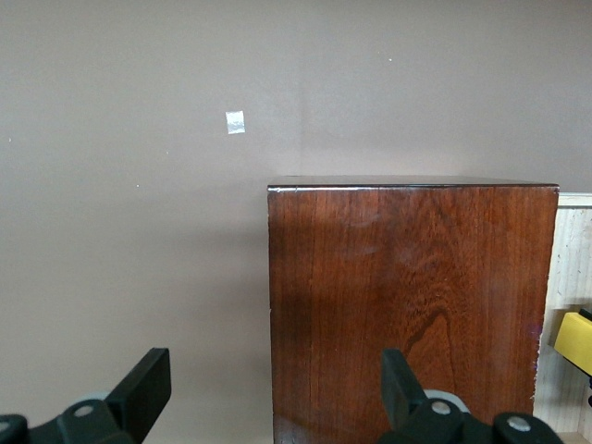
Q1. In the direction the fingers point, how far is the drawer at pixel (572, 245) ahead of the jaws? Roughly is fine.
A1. 26 centimeters

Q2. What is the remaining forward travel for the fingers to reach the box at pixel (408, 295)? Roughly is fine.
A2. 16 centimeters

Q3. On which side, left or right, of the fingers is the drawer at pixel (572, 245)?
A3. Right

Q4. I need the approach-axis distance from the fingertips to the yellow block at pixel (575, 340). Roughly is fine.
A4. 22 centimeters

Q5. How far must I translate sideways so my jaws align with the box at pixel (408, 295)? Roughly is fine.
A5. 11 centimeters to the right

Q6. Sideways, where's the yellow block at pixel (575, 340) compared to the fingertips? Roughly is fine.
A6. 31 centimeters to the right

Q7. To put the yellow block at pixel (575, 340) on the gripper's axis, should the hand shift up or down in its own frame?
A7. Down

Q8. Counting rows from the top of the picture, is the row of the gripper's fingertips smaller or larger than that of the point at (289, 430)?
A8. Smaller

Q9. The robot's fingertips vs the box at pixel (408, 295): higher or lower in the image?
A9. Lower

